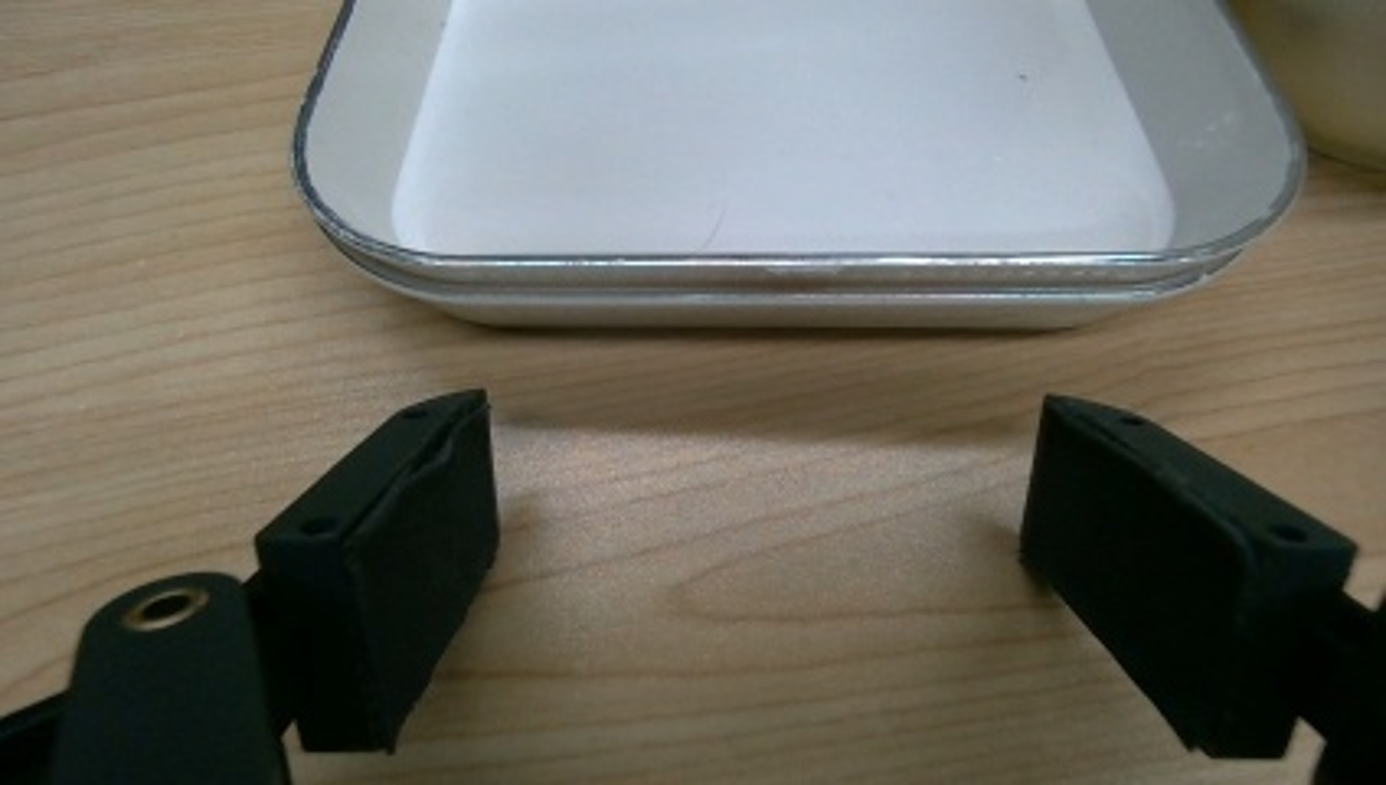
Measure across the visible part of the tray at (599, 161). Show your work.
True size ≈ 14.8 cm
Edges: (292, 163), (1302, 163)
Size in pixels = 1302 − 292 = 1010 px
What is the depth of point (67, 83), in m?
0.151
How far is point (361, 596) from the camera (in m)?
0.063
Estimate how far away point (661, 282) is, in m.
0.098
